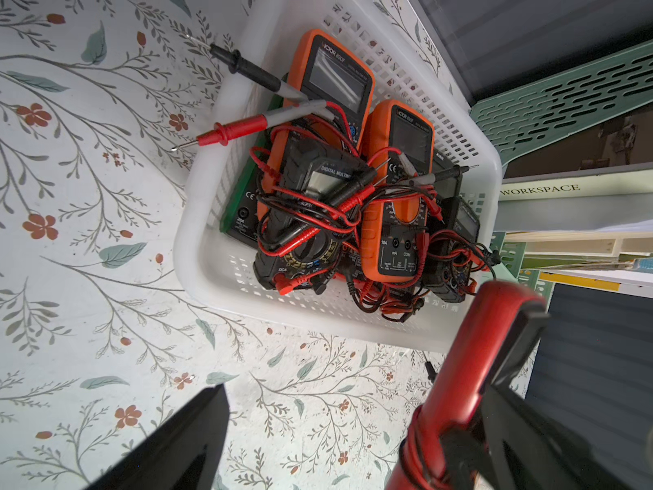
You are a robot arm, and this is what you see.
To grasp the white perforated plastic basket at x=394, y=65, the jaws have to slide right.
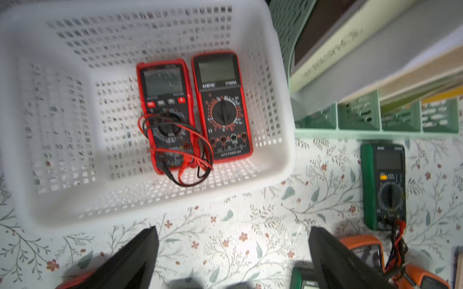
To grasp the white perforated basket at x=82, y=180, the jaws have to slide left.
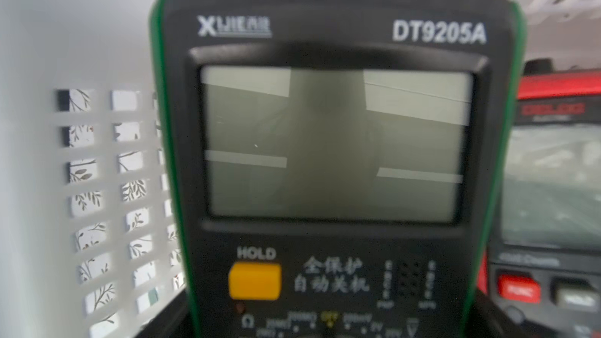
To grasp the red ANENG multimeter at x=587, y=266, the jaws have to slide right.
